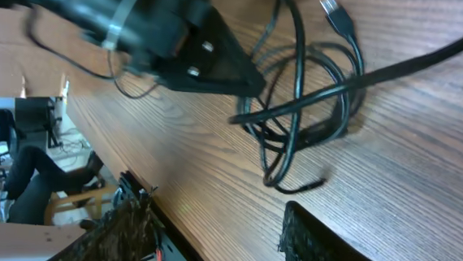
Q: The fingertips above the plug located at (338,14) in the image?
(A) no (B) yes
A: A
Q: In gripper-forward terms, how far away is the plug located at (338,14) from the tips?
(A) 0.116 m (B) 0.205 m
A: B
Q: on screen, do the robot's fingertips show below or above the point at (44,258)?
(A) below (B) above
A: B
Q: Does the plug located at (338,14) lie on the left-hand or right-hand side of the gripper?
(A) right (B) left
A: A
